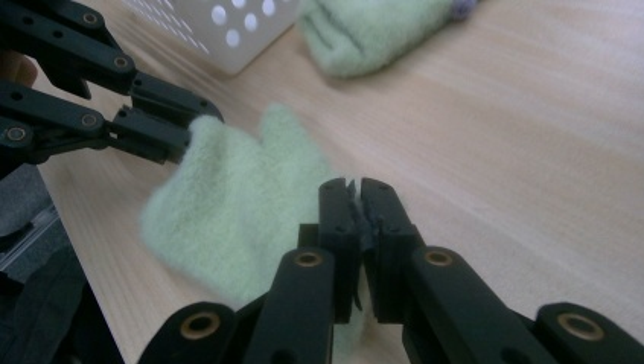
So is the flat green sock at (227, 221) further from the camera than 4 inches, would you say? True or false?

True

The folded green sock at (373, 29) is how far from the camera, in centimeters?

16.3 centimeters

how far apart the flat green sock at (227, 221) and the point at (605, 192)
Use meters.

0.141 meters

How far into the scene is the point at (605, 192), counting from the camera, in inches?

4.6 inches

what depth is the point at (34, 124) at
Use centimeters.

12.6 centimeters

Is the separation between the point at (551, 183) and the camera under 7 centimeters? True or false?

False

